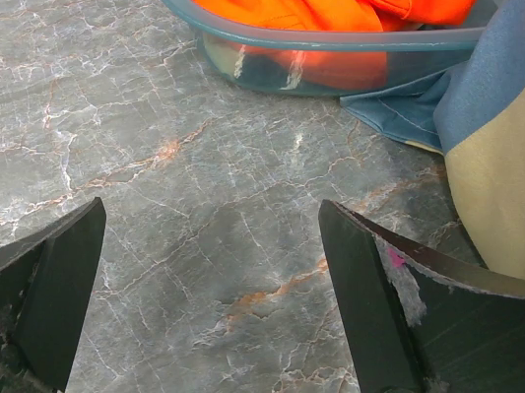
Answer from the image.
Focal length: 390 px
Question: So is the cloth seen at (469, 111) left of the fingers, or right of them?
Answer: right

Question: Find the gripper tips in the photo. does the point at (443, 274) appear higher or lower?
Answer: lower

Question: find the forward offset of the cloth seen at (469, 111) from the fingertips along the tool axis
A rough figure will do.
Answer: roughly 5 cm

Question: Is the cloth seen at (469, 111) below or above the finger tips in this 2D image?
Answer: above

